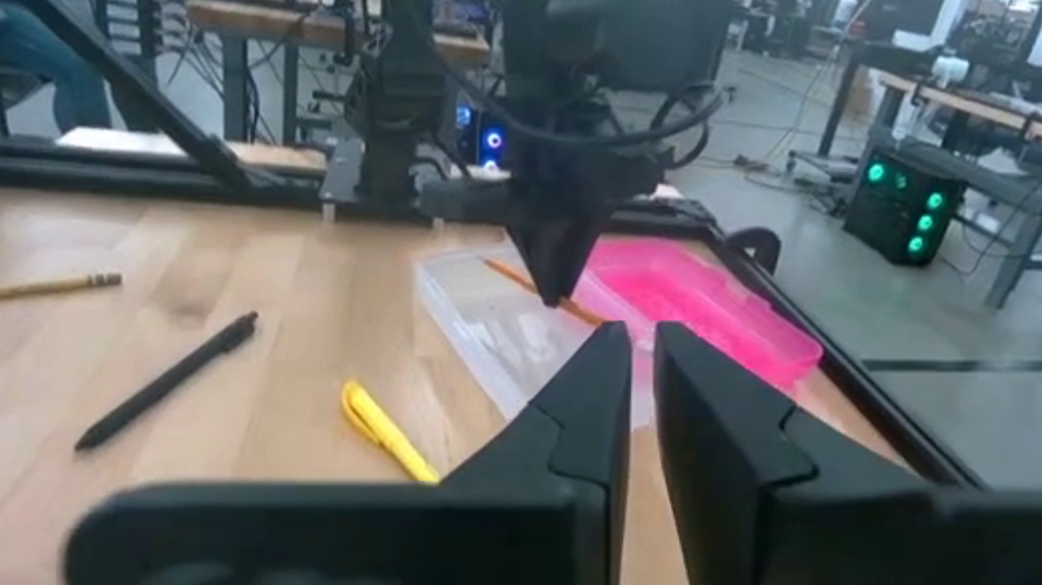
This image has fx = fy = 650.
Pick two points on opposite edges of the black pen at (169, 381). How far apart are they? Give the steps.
Real span ≈ 13.3 cm
Edge pixels: (75, 450), (255, 319)
Span in the image = √((255 − 75)² + (450 − 319)²) = 223 px
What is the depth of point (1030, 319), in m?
3.00
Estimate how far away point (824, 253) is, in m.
3.32
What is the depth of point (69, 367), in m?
0.38
